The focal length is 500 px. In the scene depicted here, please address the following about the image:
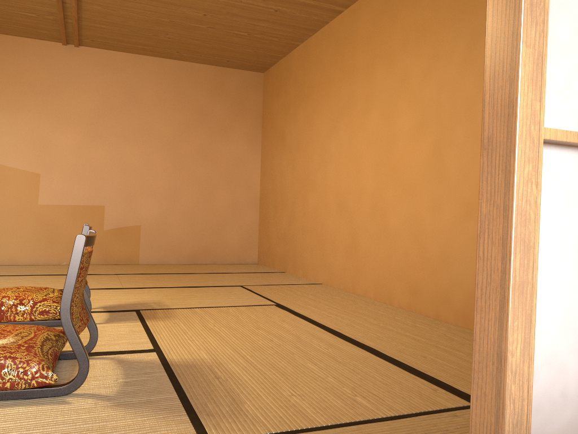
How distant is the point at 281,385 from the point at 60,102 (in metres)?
4.99

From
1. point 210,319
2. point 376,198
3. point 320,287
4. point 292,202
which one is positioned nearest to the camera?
point 210,319

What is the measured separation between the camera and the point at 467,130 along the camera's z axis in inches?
119

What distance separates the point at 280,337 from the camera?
260 centimetres

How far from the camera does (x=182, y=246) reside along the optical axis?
621 centimetres

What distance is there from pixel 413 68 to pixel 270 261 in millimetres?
3234

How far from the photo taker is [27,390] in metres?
1.64

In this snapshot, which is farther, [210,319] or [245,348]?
[210,319]

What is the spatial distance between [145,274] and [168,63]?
2.66 m

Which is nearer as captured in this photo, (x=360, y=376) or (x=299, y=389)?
(x=299, y=389)

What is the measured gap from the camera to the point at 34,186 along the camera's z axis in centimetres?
558

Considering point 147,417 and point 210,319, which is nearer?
point 147,417

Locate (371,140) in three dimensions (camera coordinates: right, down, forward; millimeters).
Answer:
(666, -692, 4028)

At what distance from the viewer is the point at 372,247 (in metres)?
3.99

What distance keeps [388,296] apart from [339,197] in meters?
1.14

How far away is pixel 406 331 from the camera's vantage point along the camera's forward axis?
9.35 feet

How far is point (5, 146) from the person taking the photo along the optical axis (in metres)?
5.46

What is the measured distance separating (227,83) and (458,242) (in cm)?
423

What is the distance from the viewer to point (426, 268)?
11.0 feet

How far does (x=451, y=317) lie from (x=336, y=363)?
1.23 meters

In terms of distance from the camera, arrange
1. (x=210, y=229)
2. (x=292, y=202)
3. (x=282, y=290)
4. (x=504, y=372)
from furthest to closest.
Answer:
(x=210, y=229), (x=292, y=202), (x=282, y=290), (x=504, y=372)

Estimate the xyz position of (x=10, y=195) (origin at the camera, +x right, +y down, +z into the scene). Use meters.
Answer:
(-3.06, -0.35, 5.49)

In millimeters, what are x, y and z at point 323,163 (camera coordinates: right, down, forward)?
(331, -613, 4845)
